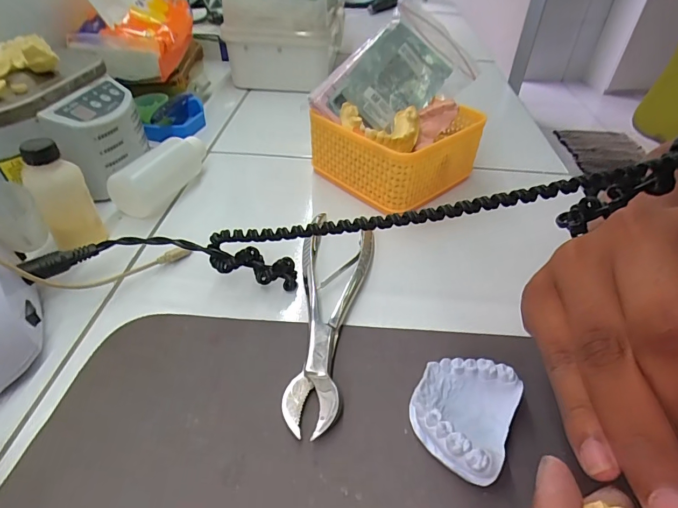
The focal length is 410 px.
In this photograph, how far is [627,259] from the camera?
0.14 m

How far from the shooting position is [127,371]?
9.61 inches

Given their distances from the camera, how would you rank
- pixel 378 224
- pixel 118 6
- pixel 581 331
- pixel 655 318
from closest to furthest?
1. pixel 655 318
2. pixel 581 331
3. pixel 378 224
4. pixel 118 6

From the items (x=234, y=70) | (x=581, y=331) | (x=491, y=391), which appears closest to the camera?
(x=581, y=331)

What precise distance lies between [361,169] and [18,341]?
276mm

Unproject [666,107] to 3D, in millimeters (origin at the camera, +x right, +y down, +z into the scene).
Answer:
(1105, -495, 1376)

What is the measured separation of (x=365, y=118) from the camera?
0.39 metres

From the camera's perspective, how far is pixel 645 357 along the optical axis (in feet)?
0.40

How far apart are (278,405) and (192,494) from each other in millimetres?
57

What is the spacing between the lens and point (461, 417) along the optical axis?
0.741 feet

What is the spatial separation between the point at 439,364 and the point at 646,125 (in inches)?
63.54

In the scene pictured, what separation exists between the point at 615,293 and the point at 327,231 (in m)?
0.16

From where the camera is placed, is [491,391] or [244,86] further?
[244,86]

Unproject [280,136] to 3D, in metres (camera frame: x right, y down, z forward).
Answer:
(-0.096, -0.192, 0.666)

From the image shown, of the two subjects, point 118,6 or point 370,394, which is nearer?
point 370,394

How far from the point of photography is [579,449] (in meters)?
0.13

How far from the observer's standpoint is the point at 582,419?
0.443ft

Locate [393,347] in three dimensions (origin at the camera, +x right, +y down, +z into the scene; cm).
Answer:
(3.5, 6.1, 26.5)

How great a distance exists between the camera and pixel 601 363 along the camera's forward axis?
0.13 metres

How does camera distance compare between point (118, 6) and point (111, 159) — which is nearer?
point (111, 159)

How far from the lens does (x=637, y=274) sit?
133 millimetres

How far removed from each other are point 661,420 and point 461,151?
302 millimetres

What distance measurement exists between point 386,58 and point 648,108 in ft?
4.72
